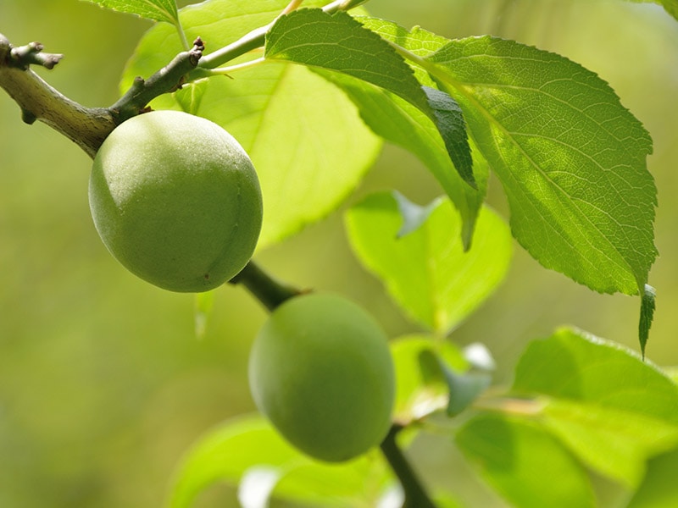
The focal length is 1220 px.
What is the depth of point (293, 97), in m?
0.310
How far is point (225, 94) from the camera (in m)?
0.286
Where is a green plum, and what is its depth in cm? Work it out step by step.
Location: (175, 201)
Edge pixels: (123, 123), (228, 278)
Size in pixels = √((228 − 123)² + (278 − 123)²) = 187 px
Real size ≈ 3.4 cm
Distance from the camera = focal length × real size ÷ size in pixels = 1220 × 3.4 ÷ 187 = 22.2 cm
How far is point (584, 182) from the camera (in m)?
0.239
